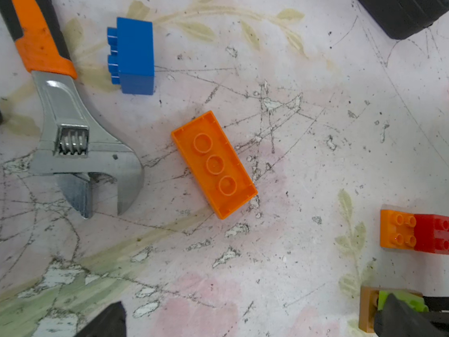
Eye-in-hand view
Q: Judged from the camera's view, is the sentence 'the blue brick seen at column 132, row 54 is not on the gripper's right' false or true?
A: true
Q: A vertical partition drawn in the image halfway between the blue brick seen at column 132, row 54 and the upturned orange brick seen at column 214, row 163 splits the picture in two. Which part holds the blue brick seen at column 132, row 54: right or left?
A: left
